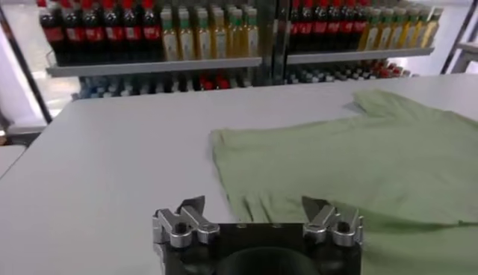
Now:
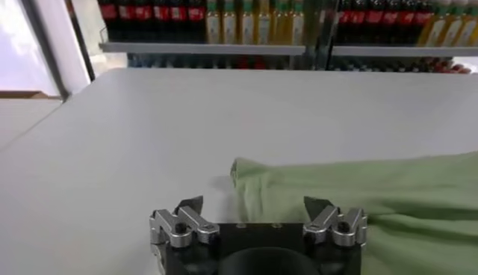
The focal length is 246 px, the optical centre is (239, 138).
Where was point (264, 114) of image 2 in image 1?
[238, 136]
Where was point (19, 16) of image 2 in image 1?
out of view
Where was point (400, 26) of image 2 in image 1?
[343, 34]
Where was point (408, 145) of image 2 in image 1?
[366, 151]
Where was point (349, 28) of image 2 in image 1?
[300, 38]
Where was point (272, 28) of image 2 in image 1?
[228, 42]
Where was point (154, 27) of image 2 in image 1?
[107, 48]
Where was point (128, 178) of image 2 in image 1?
[117, 222]
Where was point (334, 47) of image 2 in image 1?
[288, 56]
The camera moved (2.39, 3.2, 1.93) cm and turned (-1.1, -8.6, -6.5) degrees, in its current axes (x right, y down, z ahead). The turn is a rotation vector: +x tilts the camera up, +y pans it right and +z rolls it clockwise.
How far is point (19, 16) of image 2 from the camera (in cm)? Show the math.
Match in image 1: out of view, so can't triangulate
Depth by eye ≈ 157.8 cm
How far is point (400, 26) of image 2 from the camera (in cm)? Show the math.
Match in image 1: (343, 34)
Lens distortion: small
With the camera's turn undone = (343, 34) rotated by (1.1, 8.6, 6.5) degrees = (404, 35)
Parallax in y = 35 − 26 = 9 px, too small to triangulate
Depth by eye ≈ 106.9 cm
